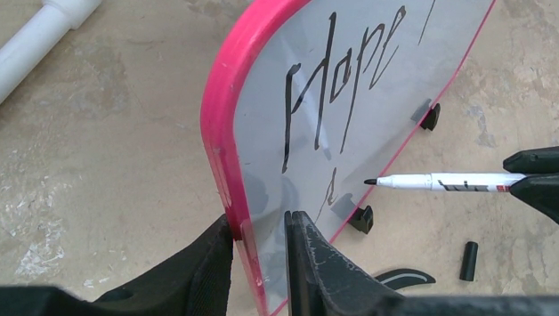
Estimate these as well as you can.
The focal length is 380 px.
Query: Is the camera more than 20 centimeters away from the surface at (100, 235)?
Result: Yes
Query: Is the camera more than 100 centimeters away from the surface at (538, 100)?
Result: No
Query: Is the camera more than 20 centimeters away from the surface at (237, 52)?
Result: No
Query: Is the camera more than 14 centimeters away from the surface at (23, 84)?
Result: Yes
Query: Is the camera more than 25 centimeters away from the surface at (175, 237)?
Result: Yes
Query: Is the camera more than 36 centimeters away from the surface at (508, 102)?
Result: Yes
